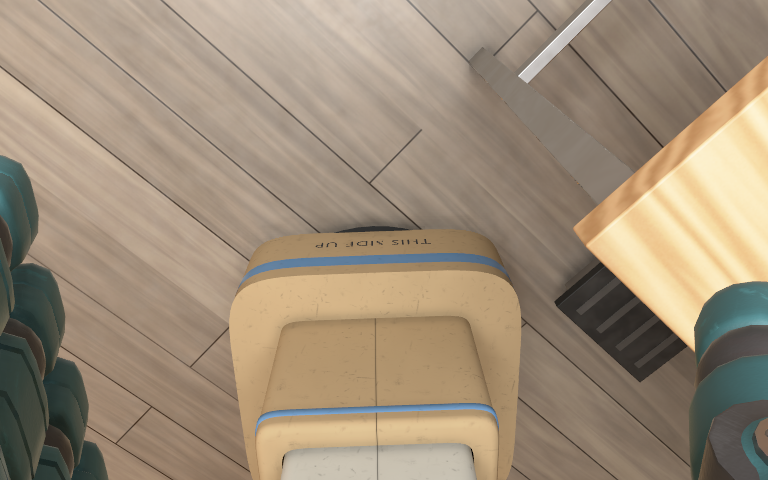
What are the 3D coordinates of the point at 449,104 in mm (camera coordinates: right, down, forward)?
(117, -242, 1154)

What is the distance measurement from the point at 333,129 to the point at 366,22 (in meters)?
0.19

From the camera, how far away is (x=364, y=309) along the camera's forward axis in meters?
1.09

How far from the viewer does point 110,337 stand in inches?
52.66

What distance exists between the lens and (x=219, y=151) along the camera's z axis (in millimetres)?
1183

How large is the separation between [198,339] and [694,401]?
1.30m

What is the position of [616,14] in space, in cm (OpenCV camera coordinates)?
(39.5, -38.3, 109.6)

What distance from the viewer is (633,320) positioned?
1.25 metres

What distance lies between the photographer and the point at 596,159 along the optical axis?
518 millimetres

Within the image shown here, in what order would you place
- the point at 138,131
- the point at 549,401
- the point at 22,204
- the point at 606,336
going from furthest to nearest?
the point at 549,401 > the point at 606,336 > the point at 138,131 > the point at 22,204

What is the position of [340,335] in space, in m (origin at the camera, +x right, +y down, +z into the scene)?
(-0.071, 0.156, 1.052)

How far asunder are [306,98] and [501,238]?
1.500ft

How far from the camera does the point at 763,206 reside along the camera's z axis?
14.94 inches

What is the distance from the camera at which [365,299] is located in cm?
108.5

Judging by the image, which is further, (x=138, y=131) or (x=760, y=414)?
(x=138, y=131)

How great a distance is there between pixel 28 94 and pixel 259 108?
1.328ft

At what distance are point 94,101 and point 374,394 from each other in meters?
0.72

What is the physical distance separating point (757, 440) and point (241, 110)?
3.690 feet

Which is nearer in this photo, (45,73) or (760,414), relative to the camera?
(760,414)

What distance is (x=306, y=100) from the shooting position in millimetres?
1148

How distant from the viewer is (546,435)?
4.775 feet

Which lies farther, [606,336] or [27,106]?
[606,336]

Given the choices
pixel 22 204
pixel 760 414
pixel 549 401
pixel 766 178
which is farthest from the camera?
pixel 549 401
